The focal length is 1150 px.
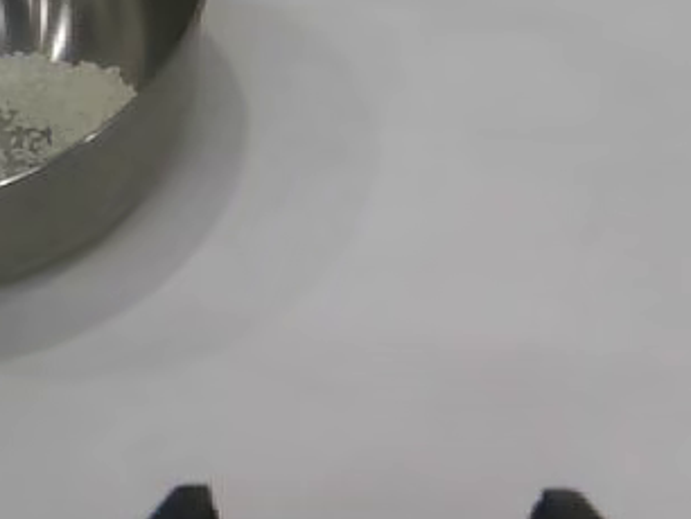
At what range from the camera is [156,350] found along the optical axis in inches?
16.26

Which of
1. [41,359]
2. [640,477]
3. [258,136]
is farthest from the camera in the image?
[258,136]

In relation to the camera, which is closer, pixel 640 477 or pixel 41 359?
pixel 640 477

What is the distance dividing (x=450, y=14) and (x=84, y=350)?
22.5 cm

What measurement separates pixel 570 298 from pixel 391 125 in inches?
4.43

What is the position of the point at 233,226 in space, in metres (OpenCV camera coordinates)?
(-0.043, -0.013, 0.448)

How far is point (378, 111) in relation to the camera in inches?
19.00

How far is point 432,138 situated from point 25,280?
168 millimetres

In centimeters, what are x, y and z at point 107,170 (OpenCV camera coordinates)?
(-8.1, -3.0, 39.7)

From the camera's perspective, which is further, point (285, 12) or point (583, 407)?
point (285, 12)

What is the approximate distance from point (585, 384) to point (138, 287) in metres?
0.167

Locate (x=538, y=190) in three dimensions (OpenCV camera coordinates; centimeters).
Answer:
(7.5, -2.7, 44.8)

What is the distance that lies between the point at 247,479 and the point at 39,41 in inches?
9.26

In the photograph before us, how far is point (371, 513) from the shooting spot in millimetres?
366

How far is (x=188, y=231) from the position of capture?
44.8cm

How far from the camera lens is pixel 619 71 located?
487 millimetres

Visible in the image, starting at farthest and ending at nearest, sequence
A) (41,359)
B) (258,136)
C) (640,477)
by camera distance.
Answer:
(258,136) > (41,359) > (640,477)

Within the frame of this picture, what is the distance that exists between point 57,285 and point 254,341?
8.0cm

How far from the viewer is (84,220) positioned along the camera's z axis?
41.2cm

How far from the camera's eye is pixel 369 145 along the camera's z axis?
470 mm

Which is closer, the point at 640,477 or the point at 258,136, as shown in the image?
the point at 640,477

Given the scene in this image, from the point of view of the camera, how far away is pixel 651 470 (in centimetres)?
36.8

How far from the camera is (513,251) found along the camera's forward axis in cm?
42.9
